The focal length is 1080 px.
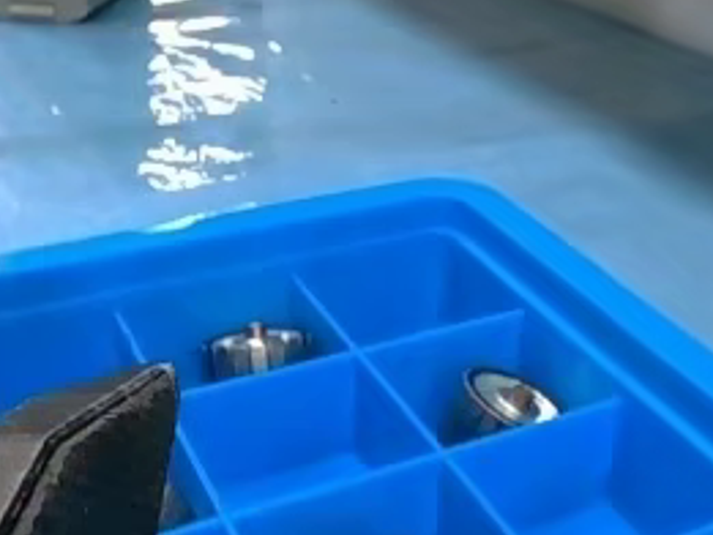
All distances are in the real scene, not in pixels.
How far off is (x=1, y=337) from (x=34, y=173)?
224 mm

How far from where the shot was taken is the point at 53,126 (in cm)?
55.6

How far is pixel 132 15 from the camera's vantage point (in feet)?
2.424

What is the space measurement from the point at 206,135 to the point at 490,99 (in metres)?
0.161

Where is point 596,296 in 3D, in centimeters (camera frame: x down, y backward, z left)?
(0.8, -29.7, -6.7)

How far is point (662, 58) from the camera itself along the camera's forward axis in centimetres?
67.4

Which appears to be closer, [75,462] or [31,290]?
[75,462]

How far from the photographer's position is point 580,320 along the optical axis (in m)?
0.299

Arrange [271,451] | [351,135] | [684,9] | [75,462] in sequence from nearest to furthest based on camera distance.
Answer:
[75,462] < [271,451] < [351,135] < [684,9]

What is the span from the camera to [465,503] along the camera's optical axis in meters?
0.248

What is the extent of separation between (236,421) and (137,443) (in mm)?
186

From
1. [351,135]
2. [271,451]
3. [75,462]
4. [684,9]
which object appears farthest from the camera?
[684,9]

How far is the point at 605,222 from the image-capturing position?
1.503 ft

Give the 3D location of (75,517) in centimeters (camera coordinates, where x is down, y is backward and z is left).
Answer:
(1.8, -7.7, 2.0)

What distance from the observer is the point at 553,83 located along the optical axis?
627mm

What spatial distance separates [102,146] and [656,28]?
39.4 centimetres

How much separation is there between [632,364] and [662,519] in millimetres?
42

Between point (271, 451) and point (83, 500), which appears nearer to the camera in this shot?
point (83, 500)

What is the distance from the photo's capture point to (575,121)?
0.569 metres

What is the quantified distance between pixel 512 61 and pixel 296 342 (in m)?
0.398

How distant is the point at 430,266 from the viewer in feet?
1.119

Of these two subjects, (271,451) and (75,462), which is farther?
(271,451)

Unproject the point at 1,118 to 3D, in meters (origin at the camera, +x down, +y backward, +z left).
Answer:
(-0.076, -0.563, 0.181)
